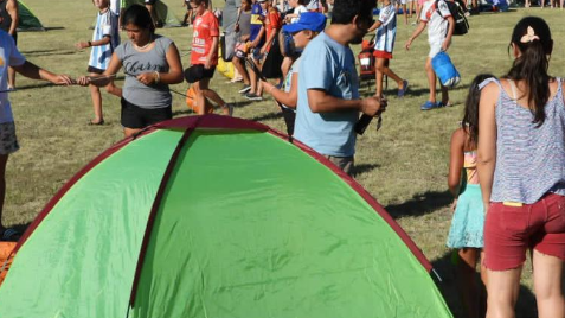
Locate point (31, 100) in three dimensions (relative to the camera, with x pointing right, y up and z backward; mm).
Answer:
(-3982, 928, -14479)

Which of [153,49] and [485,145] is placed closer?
[485,145]

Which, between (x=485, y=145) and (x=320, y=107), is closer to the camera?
(x=485, y=145)

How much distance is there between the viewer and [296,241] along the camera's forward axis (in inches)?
183

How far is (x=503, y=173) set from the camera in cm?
411

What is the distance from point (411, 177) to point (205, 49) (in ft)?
12.9

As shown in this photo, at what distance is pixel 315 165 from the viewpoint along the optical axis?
4873mm

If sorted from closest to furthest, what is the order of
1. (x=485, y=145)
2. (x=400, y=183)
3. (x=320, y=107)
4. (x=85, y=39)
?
(x=485, y=145) < (x=320, y=107) < (x=400, y=183) < (x=85, y=39)

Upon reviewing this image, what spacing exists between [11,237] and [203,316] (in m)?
3.54

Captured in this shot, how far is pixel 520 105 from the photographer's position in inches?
159

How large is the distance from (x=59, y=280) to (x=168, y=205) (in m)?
0.76

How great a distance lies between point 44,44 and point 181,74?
1765 centimetres

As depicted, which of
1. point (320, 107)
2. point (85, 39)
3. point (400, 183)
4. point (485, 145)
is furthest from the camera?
point (85, 39)

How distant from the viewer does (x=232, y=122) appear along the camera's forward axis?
4816mm

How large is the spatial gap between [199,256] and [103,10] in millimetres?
7823

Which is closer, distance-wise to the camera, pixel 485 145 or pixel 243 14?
pixel 485 145

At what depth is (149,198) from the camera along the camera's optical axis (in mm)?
4470

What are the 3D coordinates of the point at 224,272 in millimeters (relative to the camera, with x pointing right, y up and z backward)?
(-285, -556, -4468)

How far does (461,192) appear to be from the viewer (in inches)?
201

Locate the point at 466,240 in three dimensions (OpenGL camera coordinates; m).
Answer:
(1.00, -0.44, -4.95)

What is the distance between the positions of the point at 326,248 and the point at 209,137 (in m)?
0.83

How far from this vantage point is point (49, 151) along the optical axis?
35.4 ft

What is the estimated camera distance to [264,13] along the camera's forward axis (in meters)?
15.2
